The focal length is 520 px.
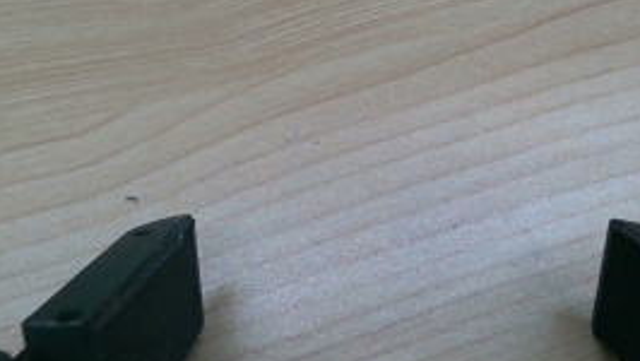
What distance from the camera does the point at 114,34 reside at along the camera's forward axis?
0.492 feet

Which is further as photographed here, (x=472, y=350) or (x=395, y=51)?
(x=395, y=51)

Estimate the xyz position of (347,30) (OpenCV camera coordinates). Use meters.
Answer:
(0.008, -0.041, 0.148)

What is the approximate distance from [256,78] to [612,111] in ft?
0.302

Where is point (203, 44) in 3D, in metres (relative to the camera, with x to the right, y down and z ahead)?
(-0.031, -0.037, 0.147)

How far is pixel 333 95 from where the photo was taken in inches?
5.36

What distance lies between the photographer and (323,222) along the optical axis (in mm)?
118

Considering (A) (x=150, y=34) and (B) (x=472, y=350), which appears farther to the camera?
(A) (x=150, y=34)

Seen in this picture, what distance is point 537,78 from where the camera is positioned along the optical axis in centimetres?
13.7

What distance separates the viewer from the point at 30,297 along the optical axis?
0.112m

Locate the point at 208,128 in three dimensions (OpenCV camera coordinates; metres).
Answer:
(-0.027, -0.013, 0.132)

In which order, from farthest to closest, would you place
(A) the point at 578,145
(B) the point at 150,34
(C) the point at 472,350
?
(B) the point at 150,34, (A) the point at 578,145, (C) the point at 472,350

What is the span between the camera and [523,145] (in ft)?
0.414

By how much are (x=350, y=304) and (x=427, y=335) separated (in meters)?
0.017

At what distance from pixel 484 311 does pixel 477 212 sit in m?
0.023

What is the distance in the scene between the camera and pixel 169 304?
0.079m

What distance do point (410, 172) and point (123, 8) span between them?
9.5 cm

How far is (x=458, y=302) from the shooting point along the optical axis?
0.107 m

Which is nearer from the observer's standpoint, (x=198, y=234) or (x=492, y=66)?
(x=198, y=234)

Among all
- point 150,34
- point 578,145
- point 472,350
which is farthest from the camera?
point 150,34

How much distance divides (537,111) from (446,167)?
0.030 m

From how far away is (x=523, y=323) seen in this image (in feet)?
0.343

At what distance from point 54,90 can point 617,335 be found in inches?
5.59
